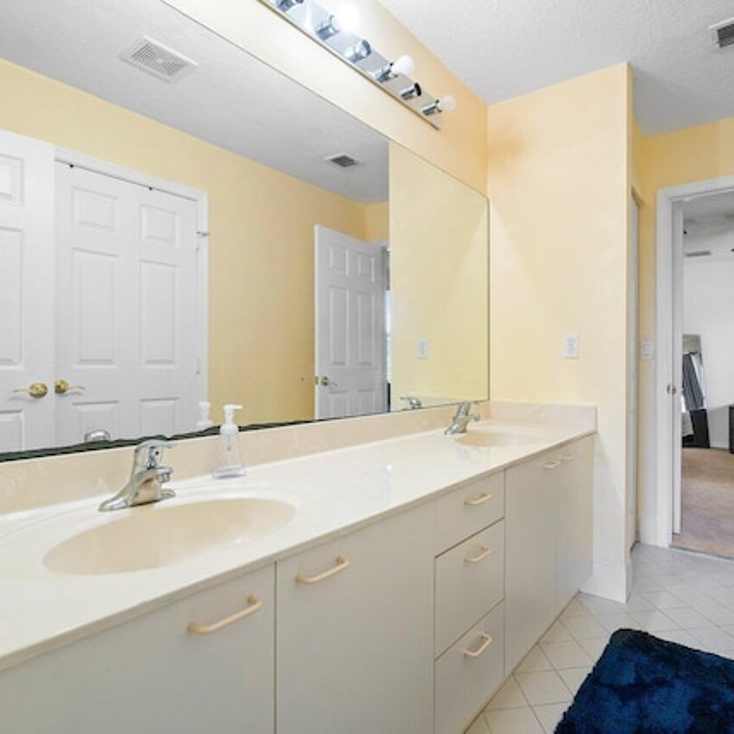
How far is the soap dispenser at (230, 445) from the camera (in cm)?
122.9
